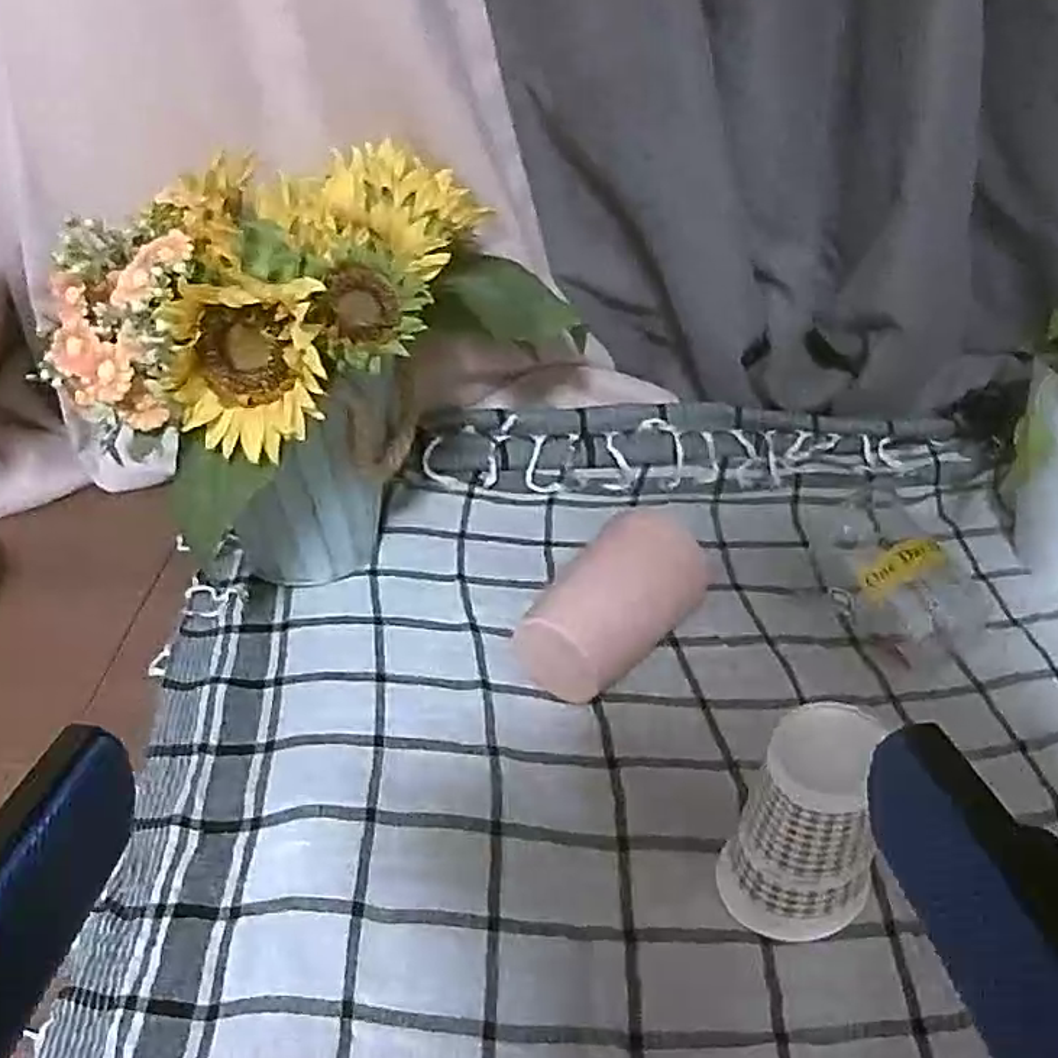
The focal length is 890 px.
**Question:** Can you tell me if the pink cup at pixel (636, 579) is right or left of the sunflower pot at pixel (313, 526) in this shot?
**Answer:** Right.

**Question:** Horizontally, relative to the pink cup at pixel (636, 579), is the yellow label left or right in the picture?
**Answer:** Right.

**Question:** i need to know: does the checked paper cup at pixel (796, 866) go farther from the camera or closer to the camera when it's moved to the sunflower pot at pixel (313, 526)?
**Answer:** Farther.

